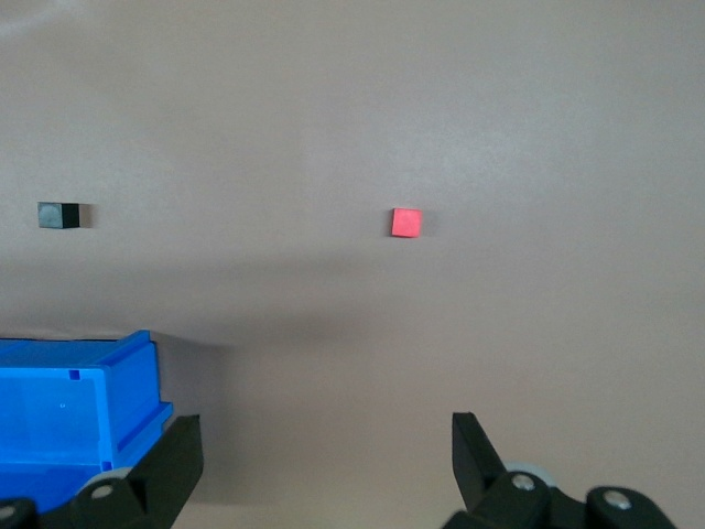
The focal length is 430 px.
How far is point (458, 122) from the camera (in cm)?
56.5
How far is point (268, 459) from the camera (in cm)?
65.9
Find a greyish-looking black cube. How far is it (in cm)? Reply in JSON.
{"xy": [57, 215], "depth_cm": 58.6}
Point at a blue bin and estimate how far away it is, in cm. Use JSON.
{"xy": [84, 412], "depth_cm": 66.6}
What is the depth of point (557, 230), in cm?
57.7
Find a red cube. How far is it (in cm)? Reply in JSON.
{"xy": [408, 220], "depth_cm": 56.2}
